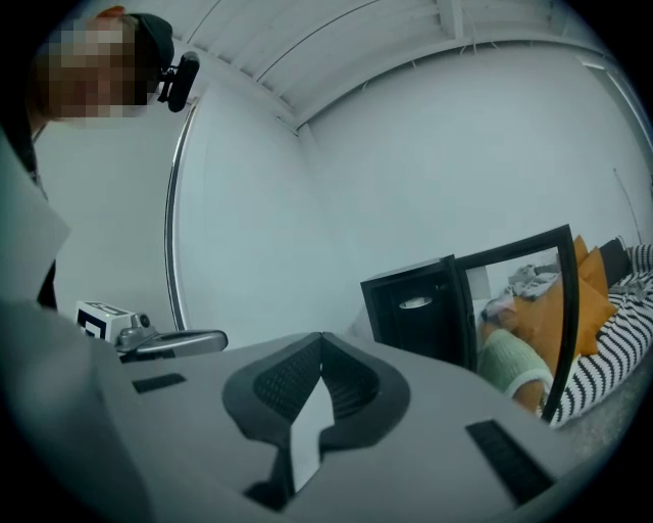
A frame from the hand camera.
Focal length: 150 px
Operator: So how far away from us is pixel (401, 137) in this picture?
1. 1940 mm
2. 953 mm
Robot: 2
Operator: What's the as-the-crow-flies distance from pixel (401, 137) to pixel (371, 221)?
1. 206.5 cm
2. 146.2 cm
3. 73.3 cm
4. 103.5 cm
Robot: 3
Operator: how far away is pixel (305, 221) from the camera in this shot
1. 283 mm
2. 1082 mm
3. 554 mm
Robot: 2
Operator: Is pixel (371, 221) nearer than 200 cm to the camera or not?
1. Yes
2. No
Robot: 1
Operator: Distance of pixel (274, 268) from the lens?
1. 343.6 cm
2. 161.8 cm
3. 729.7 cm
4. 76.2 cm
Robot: 4
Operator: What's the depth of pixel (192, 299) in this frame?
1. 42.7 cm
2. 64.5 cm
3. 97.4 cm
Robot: 1
